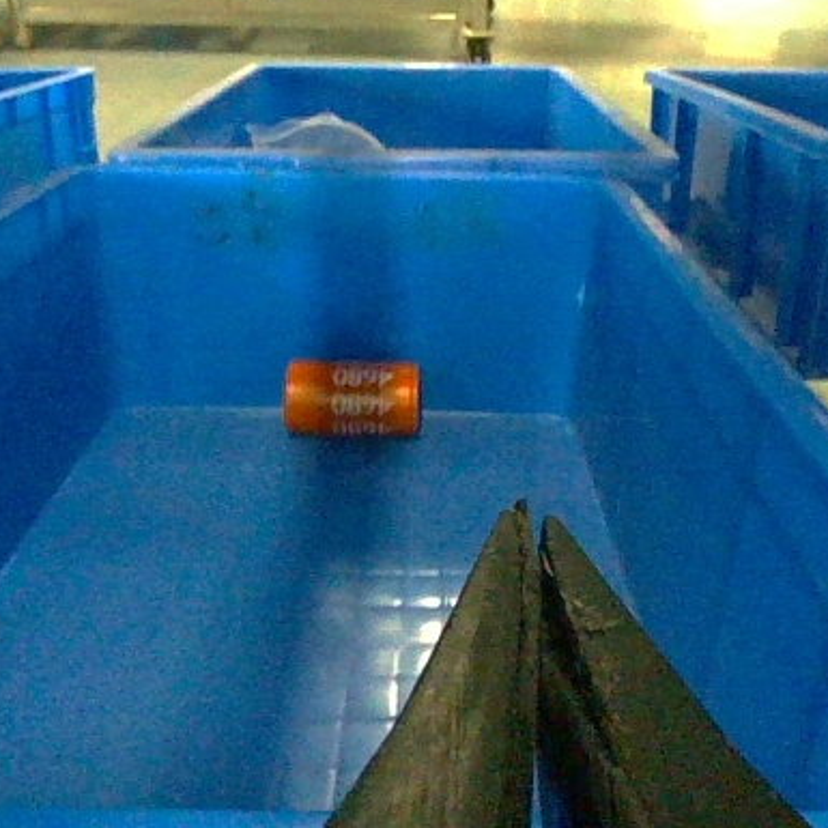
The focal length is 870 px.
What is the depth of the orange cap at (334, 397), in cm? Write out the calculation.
True span ≈ 7.9 cm
Edges: (284, 397), (420, 397)
Span in the image = 420 − 284 = 136 px
Distance from the camera = focal length × true span ÷ span in the image = 870 × 7.9 ÷ 136 = 50.5 cm
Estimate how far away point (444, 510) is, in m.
0.465
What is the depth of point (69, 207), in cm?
47.3
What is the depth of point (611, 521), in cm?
44.6
